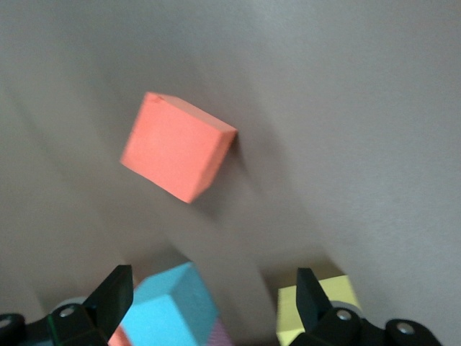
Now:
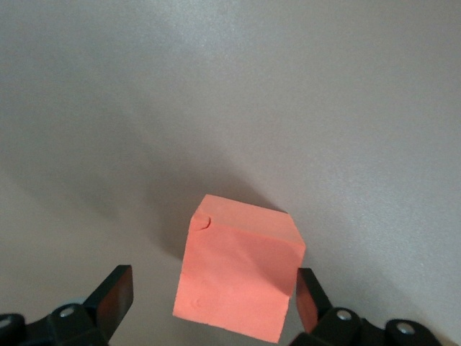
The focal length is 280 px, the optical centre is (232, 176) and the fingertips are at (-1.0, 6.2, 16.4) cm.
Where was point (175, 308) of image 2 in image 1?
[122, 157]
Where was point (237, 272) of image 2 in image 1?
[172, 137]
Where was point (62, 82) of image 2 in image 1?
out of view
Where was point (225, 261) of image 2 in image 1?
[166, 128]
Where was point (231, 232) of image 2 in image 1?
[175, 110]
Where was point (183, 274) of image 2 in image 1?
[133, 132]
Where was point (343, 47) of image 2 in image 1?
out of view
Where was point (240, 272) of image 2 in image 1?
[174, 137]
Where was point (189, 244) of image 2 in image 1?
[141, 111]
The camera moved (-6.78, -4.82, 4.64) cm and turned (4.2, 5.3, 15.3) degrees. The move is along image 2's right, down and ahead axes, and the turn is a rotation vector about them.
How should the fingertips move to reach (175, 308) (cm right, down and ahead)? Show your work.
In image 1: (122, 157)
Lens distortion: small
With the camera's turn undone = (122, 157) rotated by (-4.2, -5.3, -15.3) degrees = (93, 211)
Disparity in y = 211 − 308 = -97 px
Pixels from centre = 211 − 176 = 35 px
Depth = (focal length × move down − pixels from centre × move ahead) ÷ disparity = (280 × (-4.82) − 35 × 4.64) ÷ (-97) = (-1349.6 − 162.4) ÷ (-97) = -1512 ÷ (-97) = 15.6 cm
Right of the camera = (x − centre x) × depth ÷ focal length = (175 − 232) × 15.6 ÷ 280 = -3.2 cm
Down from the camera = (y − centre y) × depth ÷ focal length = (308 − 176) × 15.6 ÷ 280 = 7.4 cm
Offset = (right, down, depth) − fingertips = (-3.2, 7.4, 15.6) − (-1.0, 6.2, 16.4) = (-2.2, 1.2, -0.8) cm
If I closed now, would that point be between the fingertips? maybe
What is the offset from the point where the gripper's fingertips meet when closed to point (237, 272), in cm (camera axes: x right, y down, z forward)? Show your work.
In image 1: (172, 137)
Lens distortion: small
With the camera's turn undone = (172, 137) rotated by (-4.2, -5.3, -15.3) degrees = (139, 178)
Disparity in x = 139 − 237 = -98 px
Pixels from centre = 139 − 232 = -93 px
Depth = (focal length × move right − pixels from centre × move ahead) ÷ disparity = (280 × (-6.78) − (-93) × 4.64) ÷ (-98) = (-1898.4 − (-431.52)) ÷ (-98) = -1466.88 ÷ (-98) = 15.0 cm
Right of the camera = (x − centre x) × depth ÷ focal length = (237 − 232) × 15.0 ÷ 280 = 0.3 cm
Down from the camera = (y − centre y) × depth ÷ focal length = (272 − 176) × 15.0 ÷ 280 = 5.1 cm
Offset = (right, down, depth) − fingertips = (0.3, 5.1, 15.0) − (-1.0, 6.2, 16.4) = (1.3, -1.1, -1.4) cm
If I closed now, would that point be between the fingertips? maybe
